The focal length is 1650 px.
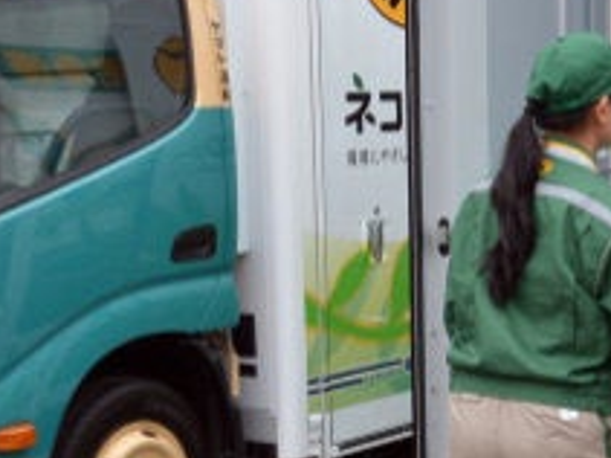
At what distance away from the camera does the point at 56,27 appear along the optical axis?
5.06 metres

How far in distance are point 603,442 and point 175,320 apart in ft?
7.58

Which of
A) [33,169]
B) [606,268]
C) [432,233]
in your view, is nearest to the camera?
[606,268]

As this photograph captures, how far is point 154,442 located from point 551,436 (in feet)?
7.64

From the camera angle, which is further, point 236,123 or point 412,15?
point 236,123

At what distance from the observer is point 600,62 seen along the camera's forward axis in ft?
10.5

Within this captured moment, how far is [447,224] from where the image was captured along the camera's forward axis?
4.07 m

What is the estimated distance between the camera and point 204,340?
5.44m

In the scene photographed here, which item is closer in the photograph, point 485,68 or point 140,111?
point 485,68

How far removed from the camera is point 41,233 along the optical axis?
4851 millimetres

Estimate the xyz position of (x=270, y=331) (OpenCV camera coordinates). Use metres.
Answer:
(-0.11, 0.34, 5.52)

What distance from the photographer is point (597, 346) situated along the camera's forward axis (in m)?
3.12

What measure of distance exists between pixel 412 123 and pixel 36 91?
138 centimetres

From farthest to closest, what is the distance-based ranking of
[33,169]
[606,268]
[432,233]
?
1. [33,169]
2. [432,233]
3. [606,268]

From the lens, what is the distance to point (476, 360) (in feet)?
10.6

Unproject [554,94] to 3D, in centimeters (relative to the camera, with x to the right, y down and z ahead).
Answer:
(49, -26, 320)

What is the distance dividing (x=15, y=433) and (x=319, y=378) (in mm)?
1186

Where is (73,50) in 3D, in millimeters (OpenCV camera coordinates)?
(-708, -546, 5090)

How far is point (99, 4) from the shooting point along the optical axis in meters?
5.16

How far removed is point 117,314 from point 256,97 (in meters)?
0.93

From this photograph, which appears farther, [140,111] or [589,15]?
[140,111]

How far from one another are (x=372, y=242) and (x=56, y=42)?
138 cm

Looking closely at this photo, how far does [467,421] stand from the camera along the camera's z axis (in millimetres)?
3240
